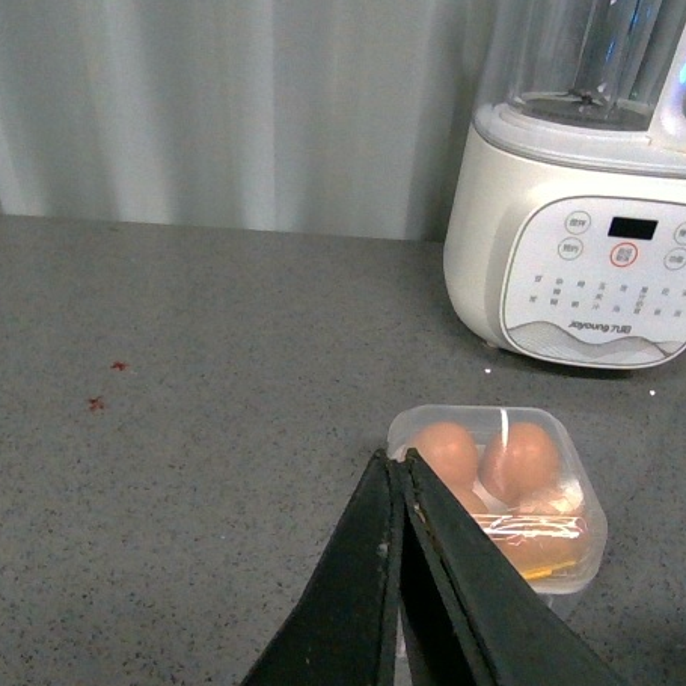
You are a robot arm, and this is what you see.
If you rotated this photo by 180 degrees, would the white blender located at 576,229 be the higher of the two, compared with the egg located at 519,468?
No
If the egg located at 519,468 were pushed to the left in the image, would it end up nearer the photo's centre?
Yes
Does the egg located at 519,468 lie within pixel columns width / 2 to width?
Yes
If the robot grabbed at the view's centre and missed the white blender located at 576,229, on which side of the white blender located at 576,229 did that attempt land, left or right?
Left
